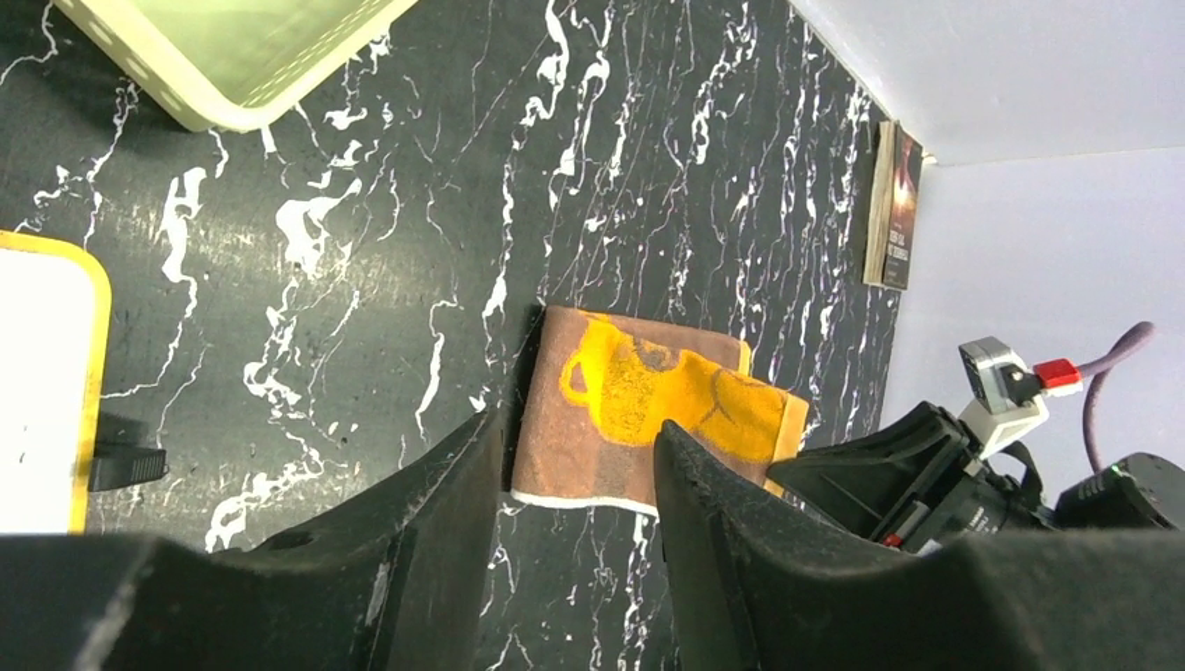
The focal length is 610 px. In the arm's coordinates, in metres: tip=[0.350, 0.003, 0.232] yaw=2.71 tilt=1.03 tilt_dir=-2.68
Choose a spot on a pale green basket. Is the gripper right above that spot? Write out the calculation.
Pale green basket: at (228, 59)
Going straight down, the gripper lands at: (271, 338)
Error right in the picture: about -0.012 m
Error up in the picture: about 0.129 m
Picture right, in the arm's axes = (cos(yaw), sin(yaw)) = (cos(2.71), sin(2.71)) = (-0.908, 0.418)
Picture up, in the arm's axes = (-sin(yaw), cos(yaw)) = (-0.418, -0.908)
Move = error right * picture right + error up * picture up = -0.012 * (-0.908, 0.418) + 0.129 * (-0.418, -0.908) = (-0.043, -0.122) m
Target = tip + move = (0.350, 0.003) + (-0.043, -0.122) = (0.307, -0.119) m
Length of the move = sqrt((-0.043)^2 + (-0.122)^2) = 0.129 m
Lined up (within 0.02 m)? 0.129 >= 0.02, so no
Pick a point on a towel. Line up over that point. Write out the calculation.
Towel: at (630, 373)
Going straight down, the gripper lands at: (271, 338)
Error right in the picture: about 0.241 m
Error up in the picture: about -0.048 m
Picture right, in the arm's axes = (cos(yaw), sin(yaw)) = (cos(2.71), sin(2.71)) = (-0.908, 0.418)
Picture up, in the arm's axes = (-sin(yaw), cos(yaw)) = (-0.418, -0.908)
Move = error right * picture right + error up * picture up = 0.241 * (-0.908, 0.418) + (-0.048) * (-0.418, -0.908) = (-0.199, 0.144) m
Target = tip + move = (0.350, 0.003) + (-0.199, 0.144) = (0.151, 0.147) m
Length of the move = sqrt((-0.199)^2 + 0.144^2) = 0.246 m
Lined up before moving (within 0.02 m)? 0.246 >= 0.02, so no
